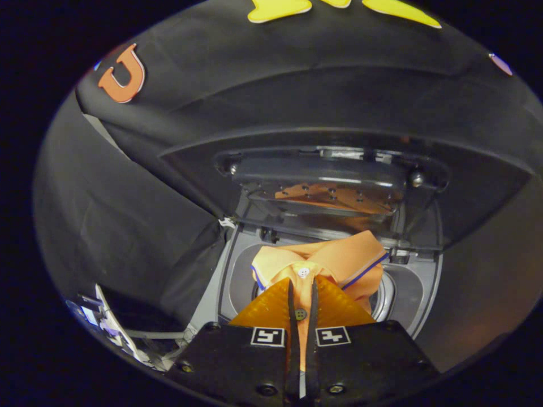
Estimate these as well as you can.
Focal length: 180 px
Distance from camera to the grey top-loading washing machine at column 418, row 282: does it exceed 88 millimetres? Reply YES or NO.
YES
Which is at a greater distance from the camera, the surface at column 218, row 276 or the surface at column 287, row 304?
surface at column 218, row 276
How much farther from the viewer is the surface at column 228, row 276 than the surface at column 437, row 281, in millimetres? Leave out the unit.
167
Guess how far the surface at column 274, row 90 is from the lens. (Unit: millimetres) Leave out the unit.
361
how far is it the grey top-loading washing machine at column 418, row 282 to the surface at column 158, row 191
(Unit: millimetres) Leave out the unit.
1022
